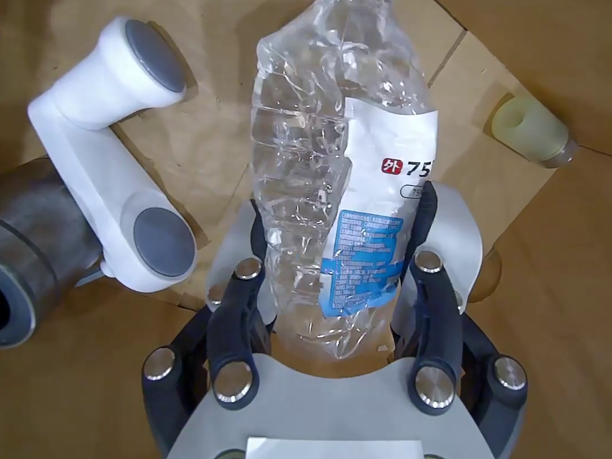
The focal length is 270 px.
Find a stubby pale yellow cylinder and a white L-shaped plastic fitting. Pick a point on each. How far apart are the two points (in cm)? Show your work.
Stubby pale yellow cylinder: pixel (532, 129), depth ≈ 13.8 cm
White L-shaped plastic fitting: pixel (109, 144), depth ≈ 11.1 cm
Gap in the image plane ≈ 19.7 cm
Depth gap = 13.8 - 11.1 = 2.7 cm
Total distance = √(gap in the image plane² + depth gap²) = √(19.7² + 2.7²) = 19.9 cm
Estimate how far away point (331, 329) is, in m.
0.100
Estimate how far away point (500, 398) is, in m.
0.061
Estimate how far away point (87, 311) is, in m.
0.137
